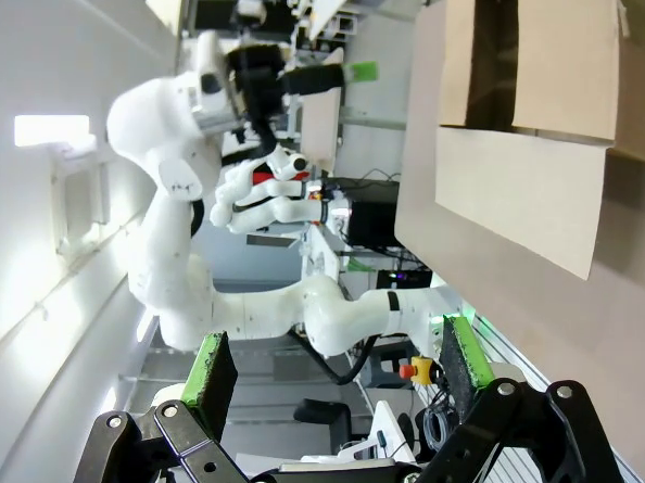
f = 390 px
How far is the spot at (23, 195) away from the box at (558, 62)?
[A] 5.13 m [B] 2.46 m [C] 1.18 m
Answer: [B]
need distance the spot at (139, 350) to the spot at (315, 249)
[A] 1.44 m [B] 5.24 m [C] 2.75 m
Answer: [C]
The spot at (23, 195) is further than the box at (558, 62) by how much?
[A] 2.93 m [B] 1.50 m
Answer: [B]
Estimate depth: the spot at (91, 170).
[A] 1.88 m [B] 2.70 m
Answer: [B]
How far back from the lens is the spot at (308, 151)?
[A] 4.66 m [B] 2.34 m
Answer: [B]
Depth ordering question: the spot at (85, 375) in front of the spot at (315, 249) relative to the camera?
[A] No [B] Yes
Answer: [A]
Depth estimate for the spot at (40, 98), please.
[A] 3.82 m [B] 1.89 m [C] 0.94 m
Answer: [B]
